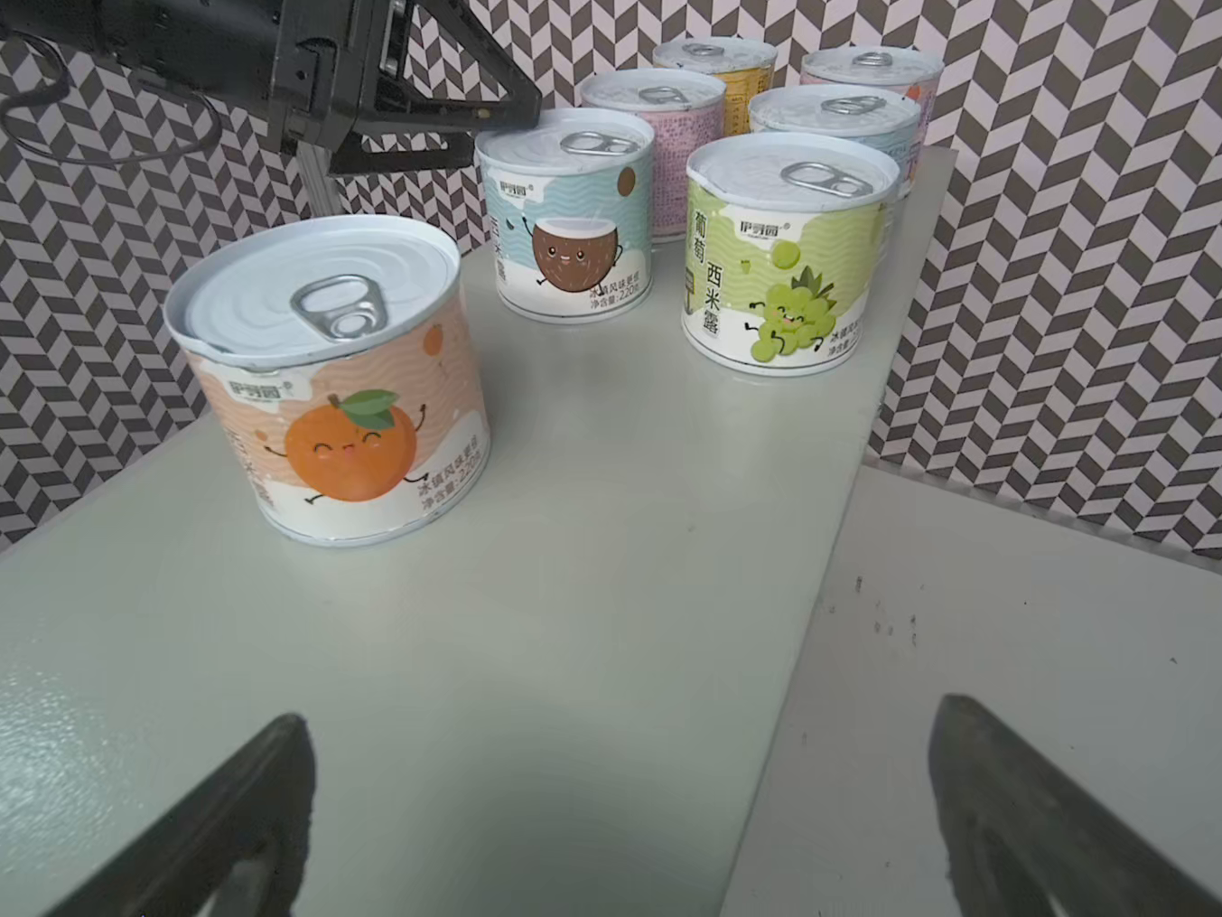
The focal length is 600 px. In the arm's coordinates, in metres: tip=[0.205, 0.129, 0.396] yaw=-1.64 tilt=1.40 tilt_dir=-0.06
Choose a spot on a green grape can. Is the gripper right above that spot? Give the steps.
Green grape can: at (789, 196)
Where the gripper would land: (583, 843)
Offset right in the picture ~ 0.070 m
Offset up in the picture ~ 0.146 m
Picture right, in the arm's axes = (cos(yaw), sin(yaw)) = (cos(-1.64), sin(-1.64)) = (-0.069, -0.998)
Picture up, in the arm's axes = (-sin(yaw), cos(yaw)) = (0.998, -0.069)
Move = offset right * picture right + offset up * picture up = 0.070 * (-0.069, -0.998) + 0.146 * (0.998, -0.069) = (0.141, -0.080) m
Goal = tip + move = (0.205, 0.129) + (0.141, -0.080) = (0.346, 0.049) m
Distance to move = sqrt(0.141**2 + (-0.080)**2) = 0.162 m
Lined up (within 0.02 m)? 0.162 >= 0.02, so no
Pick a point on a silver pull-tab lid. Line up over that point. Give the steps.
Silver pull-tab lid: at (344, 316)
Where the gripper would land: (583, 843)
Offset right in the picture ~ -0.059 m
Offset up in the picture ~ 0.092 m
Picture right, in the arm's axes = (cos(yaw), sin(yaw)) = (cos(-1.64), sin(-1.64)) = (-0.069, -0.998)
Picture up, in the arm's axes = (-sin(yaw), cos(yaw)) = (0.998, -0.069)
Move = offset right * picture right + offset up * picture up = -0.059 * (-0.069, -0.998) + 0.092 * (0.998, -0.069) = (0.096, 0.053) m
Goal = tip + move = (0.205, 0.129) + (0.096, 0.053) = (0.301, 0.182) m
Distance to move = sqrt(0.096**2 + 0.053**2) = 0.110 m
Already lined up (within 0.02 m)? 0.110 >= 0.02, so no
